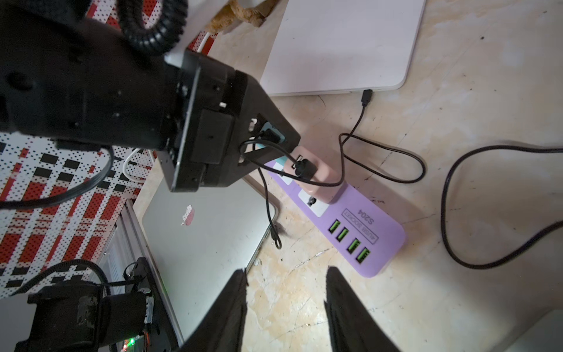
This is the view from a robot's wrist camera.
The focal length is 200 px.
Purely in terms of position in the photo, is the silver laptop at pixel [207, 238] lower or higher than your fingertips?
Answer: higher
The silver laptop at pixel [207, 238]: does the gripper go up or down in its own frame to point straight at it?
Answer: down
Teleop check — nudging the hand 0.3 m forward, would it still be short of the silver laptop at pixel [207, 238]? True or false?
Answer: false
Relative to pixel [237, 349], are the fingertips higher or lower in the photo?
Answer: higher
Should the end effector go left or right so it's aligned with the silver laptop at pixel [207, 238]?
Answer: left
